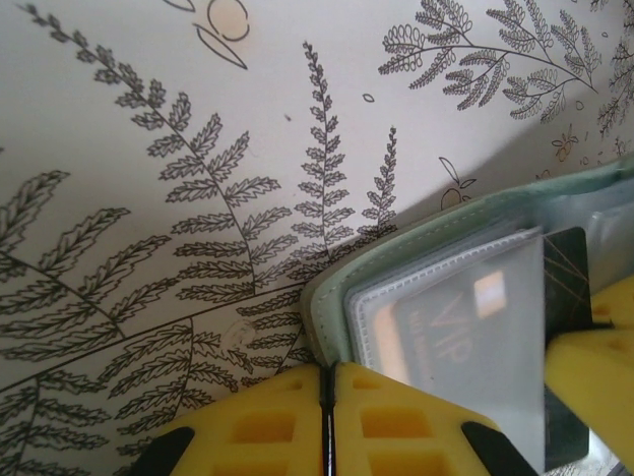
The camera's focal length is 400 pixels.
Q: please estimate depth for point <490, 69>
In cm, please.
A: 10.8 cm
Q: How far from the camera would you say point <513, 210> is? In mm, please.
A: 106 mm
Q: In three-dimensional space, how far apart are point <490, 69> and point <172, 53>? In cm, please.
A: 8.6 cm
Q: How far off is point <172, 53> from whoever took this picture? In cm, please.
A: 6.2 cm
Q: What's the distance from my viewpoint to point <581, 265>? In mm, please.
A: 109 mm
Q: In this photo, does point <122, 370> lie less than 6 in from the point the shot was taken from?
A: Yes
